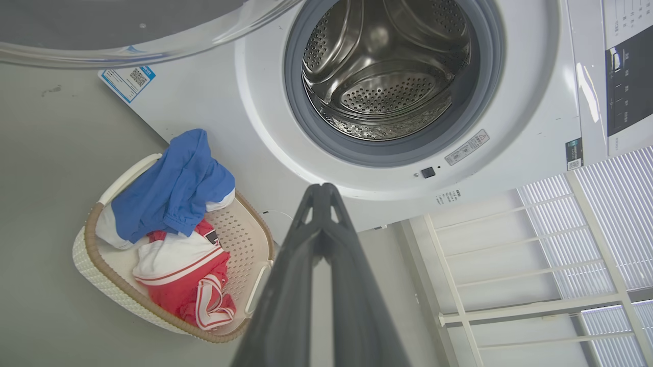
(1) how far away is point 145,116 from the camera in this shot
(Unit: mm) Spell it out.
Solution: Five hundred eight millimetres.
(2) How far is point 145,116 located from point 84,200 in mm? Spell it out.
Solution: One hundred ninety-six millimetres.
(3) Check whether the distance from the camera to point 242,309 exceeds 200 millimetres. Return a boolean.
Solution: True
